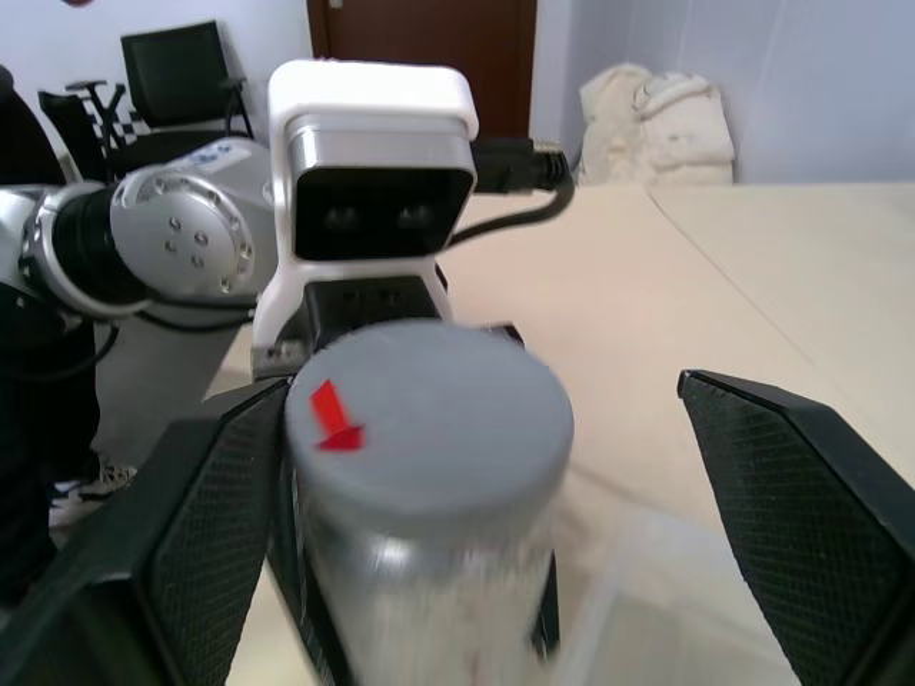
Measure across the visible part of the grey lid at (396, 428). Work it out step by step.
True size: about 4.5 cm
Opposite edges: (286, 428), (572, 428)
Size in pixels = 572 - 286 = 286 px
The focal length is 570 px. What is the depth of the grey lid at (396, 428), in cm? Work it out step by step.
Distance from the camera = focal length * true size / size in pixels = 570 * 4.5 / 286 = 9.0 cm
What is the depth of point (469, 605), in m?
0.086
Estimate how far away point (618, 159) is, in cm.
112.1
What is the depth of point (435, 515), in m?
0.076
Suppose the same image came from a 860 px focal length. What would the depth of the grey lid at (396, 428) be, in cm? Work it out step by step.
Distance from the camera = focal length * true size / size in pixels = 860 * 4.5 / 286 = 13.5 cm
